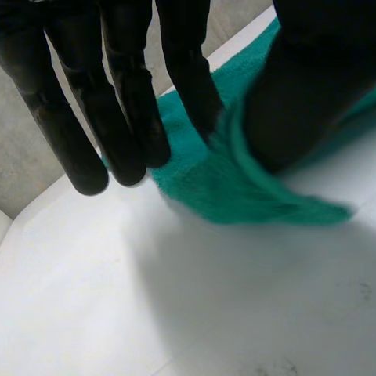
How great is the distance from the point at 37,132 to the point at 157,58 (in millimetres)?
274

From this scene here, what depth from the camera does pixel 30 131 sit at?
1.866ft

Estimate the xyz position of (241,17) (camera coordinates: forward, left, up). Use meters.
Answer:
(0.623, -0.108, 0.343)

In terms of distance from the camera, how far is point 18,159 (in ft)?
1.895

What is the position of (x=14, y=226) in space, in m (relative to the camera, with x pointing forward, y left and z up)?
(0.523, 0.305, -0.068)

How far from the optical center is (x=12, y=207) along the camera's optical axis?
599 millimetres

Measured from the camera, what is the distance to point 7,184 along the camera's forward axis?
0.585 m

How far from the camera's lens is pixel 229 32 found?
62.5 cm

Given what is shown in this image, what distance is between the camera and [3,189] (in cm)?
58.6

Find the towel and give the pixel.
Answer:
(265, 197)

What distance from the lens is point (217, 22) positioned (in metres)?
0.613

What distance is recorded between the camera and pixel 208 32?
2.011 ft
